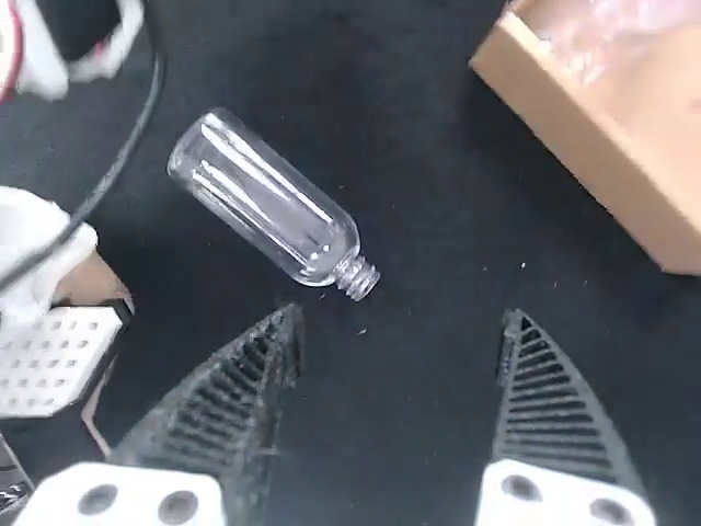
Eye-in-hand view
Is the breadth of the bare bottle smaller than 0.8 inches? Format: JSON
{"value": false}
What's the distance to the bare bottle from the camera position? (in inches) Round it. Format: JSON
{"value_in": 10}
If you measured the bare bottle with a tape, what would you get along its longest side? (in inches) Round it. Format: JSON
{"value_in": 5}
